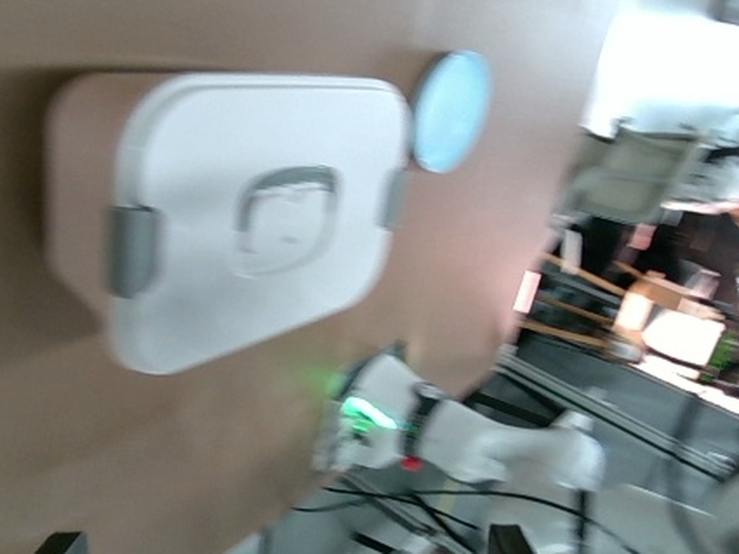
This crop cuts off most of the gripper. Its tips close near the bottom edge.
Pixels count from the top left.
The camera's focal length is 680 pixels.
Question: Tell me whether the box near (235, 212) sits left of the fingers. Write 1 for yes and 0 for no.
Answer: 1

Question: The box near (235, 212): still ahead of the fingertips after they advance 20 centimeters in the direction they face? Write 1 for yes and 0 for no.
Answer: 1

